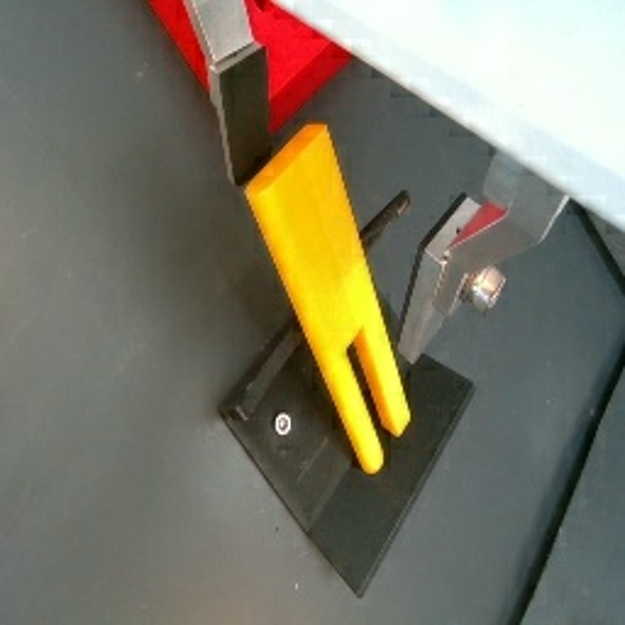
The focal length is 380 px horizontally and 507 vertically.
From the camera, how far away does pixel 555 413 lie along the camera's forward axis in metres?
0.311

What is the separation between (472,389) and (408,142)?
0.495 ft

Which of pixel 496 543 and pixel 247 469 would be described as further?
pixel 496 543

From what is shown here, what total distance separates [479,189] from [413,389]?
151 mm

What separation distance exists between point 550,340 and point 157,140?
0.327m

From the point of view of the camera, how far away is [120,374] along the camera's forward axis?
0.210m

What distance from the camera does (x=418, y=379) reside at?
25.6 centimetres

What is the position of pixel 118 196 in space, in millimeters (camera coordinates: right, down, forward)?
(-110, -51, 223)

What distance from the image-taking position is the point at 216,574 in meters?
0.212

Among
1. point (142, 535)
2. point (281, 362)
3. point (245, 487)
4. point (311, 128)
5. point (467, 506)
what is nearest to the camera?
point (311, 128)

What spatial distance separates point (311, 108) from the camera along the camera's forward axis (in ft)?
0.901

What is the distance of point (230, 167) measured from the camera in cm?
15.8

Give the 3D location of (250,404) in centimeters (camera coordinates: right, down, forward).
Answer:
(-2.3, 2.9, 16.1)

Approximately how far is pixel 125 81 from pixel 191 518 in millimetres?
201

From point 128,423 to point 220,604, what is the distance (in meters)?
0.091

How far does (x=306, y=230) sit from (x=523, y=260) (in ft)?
0.819

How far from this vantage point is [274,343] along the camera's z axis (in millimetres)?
214

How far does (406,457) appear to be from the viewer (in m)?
0.230

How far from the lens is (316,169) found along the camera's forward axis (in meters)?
0.153

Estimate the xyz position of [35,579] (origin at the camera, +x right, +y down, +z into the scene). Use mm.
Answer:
(-132, 99, 185)

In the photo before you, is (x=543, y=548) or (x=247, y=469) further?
(x=543, y=548)

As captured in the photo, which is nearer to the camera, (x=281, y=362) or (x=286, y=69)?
(x=281, y=362)

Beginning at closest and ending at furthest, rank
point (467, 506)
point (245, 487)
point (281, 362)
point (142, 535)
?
point (281, 362) → point (142, 535) → point (245, 487) → point (467, 506)
